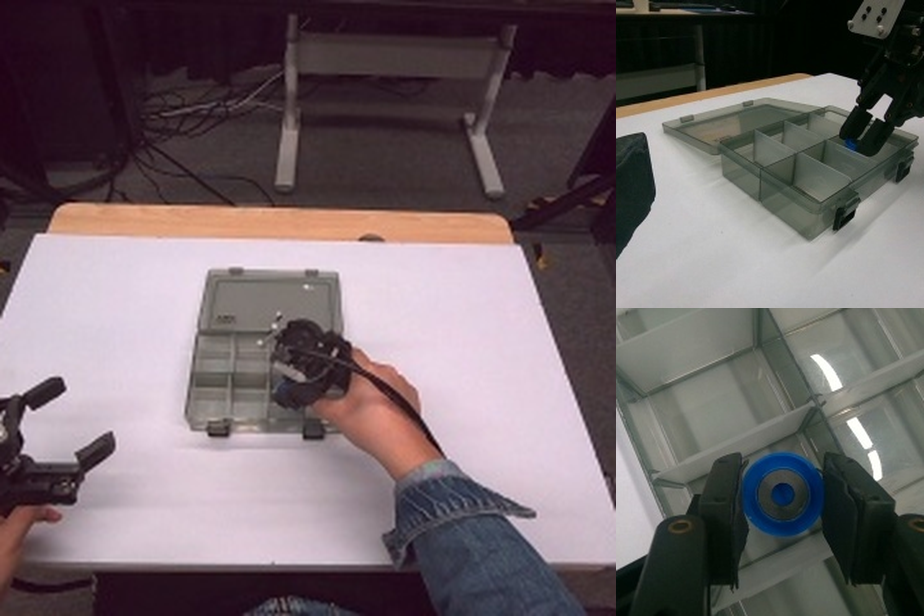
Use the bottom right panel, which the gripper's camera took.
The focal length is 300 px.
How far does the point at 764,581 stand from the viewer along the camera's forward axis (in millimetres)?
99

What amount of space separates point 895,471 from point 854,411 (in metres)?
0.035

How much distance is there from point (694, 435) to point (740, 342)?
0.049 metres

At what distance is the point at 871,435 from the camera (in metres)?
0.148

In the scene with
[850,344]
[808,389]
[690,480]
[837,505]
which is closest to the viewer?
[837,505]

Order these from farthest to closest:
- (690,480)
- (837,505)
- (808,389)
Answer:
1. (690,480)
2. (808,389)
3. (837,505)

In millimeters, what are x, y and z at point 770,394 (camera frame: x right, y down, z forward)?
(0, -33, 147)

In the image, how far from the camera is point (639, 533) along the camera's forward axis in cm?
13.7

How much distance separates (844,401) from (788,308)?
64mm

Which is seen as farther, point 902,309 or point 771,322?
point 902,309

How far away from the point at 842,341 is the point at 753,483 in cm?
10.1

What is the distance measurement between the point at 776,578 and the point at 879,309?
14.1 centimetres

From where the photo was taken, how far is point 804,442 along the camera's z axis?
14.3 cm

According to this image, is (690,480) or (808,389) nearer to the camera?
(808,389)

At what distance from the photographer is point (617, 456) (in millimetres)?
141

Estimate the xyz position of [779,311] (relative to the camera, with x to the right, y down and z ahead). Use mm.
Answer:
(5, -78, 153)

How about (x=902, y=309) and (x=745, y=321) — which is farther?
(x=902, y=309)

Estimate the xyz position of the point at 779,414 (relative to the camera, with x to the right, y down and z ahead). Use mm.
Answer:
(5, -24, 147)

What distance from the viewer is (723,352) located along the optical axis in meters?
0.141

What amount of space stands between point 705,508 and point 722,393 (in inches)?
3.74

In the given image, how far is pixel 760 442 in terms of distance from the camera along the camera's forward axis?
0.417 ft

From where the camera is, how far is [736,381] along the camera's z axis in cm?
14.7

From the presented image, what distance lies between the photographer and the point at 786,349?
109mm
